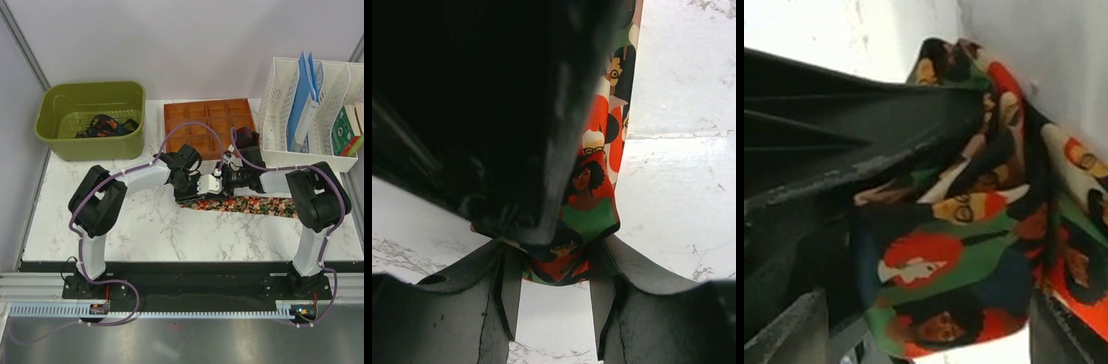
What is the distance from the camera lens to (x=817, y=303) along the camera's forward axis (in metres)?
0.135

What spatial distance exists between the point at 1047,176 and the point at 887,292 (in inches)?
1.85

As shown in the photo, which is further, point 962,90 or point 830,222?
point 962,90

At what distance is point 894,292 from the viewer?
0.511 ft

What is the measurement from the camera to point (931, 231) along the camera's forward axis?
0.498ft

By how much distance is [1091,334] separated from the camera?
113mm

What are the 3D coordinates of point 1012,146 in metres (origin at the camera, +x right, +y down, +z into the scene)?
(0.020, -0.008, 0.161)

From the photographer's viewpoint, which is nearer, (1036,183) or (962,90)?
(1036,183)

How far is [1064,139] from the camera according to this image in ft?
0.524

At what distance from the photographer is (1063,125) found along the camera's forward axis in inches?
6.41

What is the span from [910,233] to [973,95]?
0.048 m

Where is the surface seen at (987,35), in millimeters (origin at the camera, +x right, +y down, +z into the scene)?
(16, -38, 182)

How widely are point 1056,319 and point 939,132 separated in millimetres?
63

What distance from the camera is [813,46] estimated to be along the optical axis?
0.353 m

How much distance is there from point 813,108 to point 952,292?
60 mm

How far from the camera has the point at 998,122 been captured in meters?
0.174

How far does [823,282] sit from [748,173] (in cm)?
4.0

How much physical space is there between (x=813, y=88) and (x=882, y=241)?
2.03 inches

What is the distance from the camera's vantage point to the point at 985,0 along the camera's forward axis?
177mm

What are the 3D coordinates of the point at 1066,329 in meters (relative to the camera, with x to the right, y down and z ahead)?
(0.024, 0.025, 0.115)
